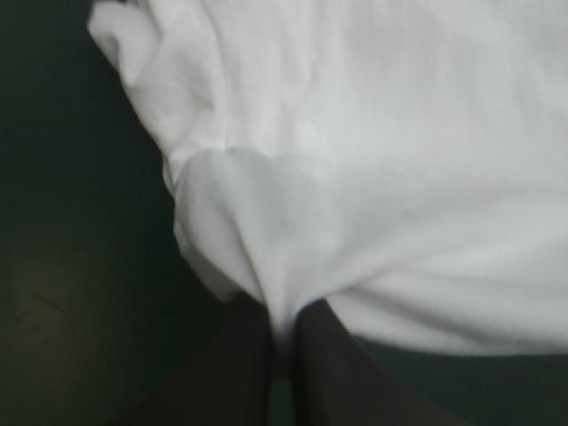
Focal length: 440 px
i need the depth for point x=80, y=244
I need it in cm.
23.0 cm

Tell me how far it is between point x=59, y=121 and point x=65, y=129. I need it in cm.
0.5 cm

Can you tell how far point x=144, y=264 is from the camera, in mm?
232 mm

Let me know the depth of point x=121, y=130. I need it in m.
0.233 m

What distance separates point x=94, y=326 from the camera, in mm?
229 mm

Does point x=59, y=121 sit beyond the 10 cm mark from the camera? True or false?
True

